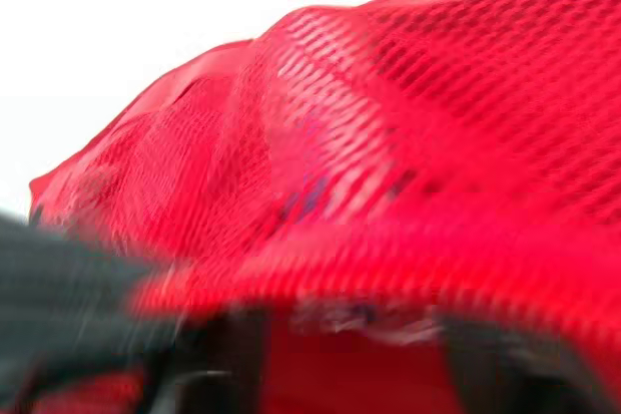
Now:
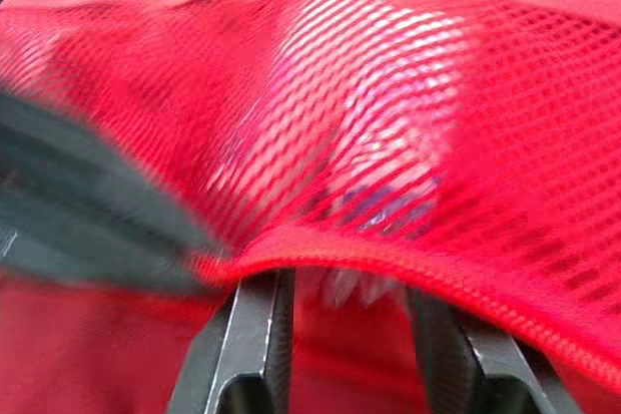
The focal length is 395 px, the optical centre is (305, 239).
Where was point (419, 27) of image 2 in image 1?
out of view
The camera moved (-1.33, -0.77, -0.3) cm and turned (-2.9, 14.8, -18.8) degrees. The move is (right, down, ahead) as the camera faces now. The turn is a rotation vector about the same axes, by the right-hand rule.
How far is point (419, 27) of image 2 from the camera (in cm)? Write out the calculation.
In image 1: out of view, so can't triangulate
Estimated depth: about 10.4 cm
